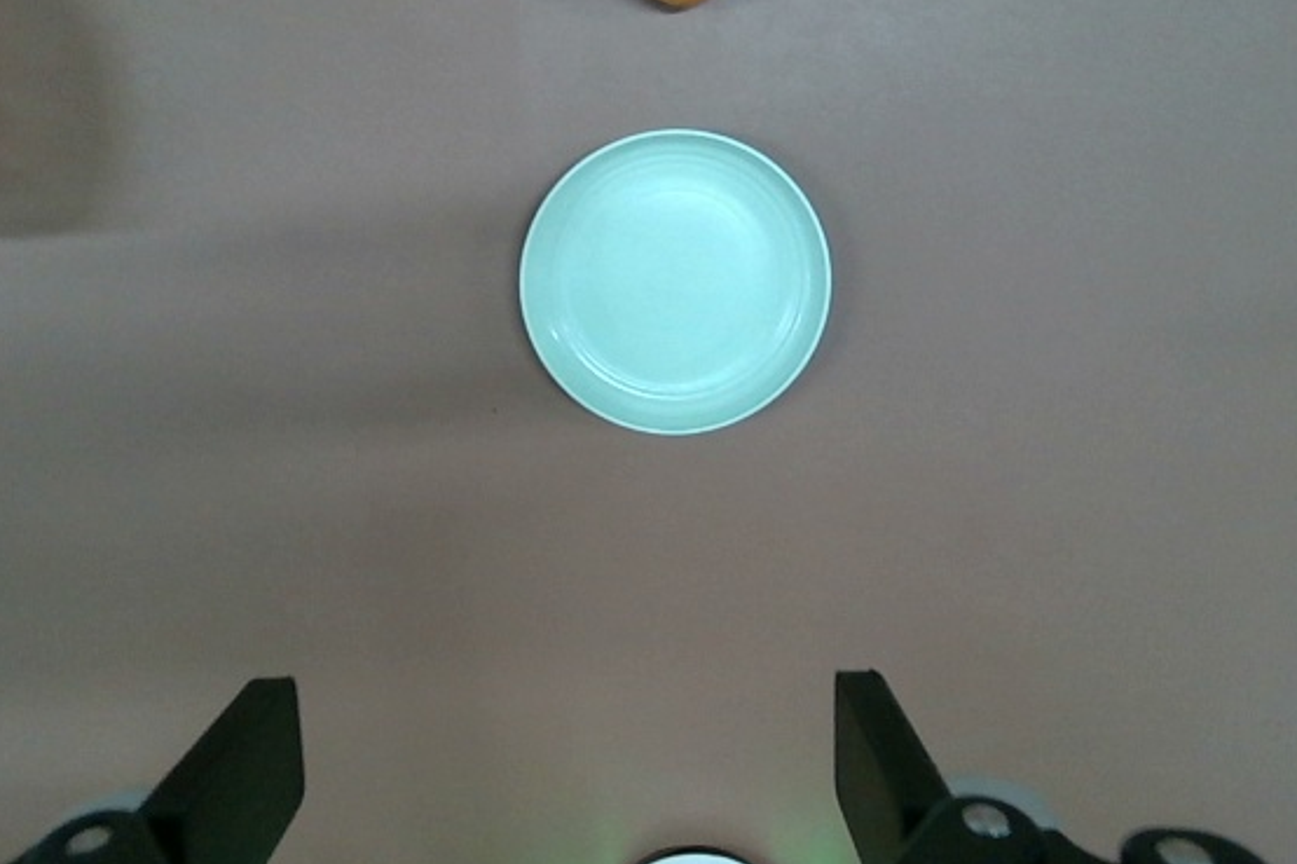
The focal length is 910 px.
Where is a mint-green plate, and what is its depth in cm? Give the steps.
Position in the image: (677, 258)
Opposite edges: (566, 391), (783, 174)
Span in pixels = √((783 - 566)² + (391 - 174)²) = 307 px
Physical span ≈ 19.9 cm
Distance = focal length × physical span / span in pixels = 910 × 19.9 / 307 = 59.0 cm
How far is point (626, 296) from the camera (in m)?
0.595
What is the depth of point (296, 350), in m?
0.617
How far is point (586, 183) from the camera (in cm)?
57.2
